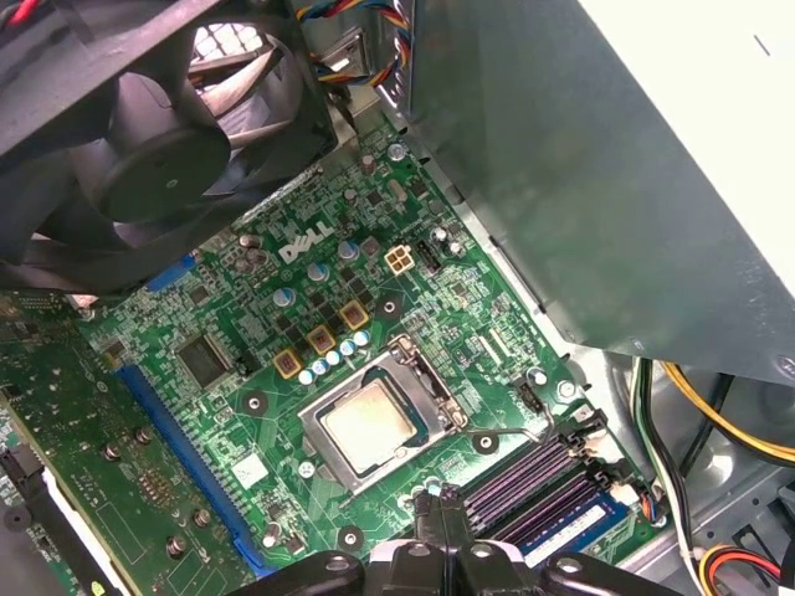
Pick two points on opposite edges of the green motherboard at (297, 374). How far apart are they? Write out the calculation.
Physical size ~ 18.3 cm
Edges: (64, 485), (503, 277)
Size in the image = sqrt((503 - 64)**2 + (485 - 277)**2) = 486 px
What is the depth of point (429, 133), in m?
0.216
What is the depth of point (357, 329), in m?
0.221
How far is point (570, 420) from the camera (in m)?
0.223
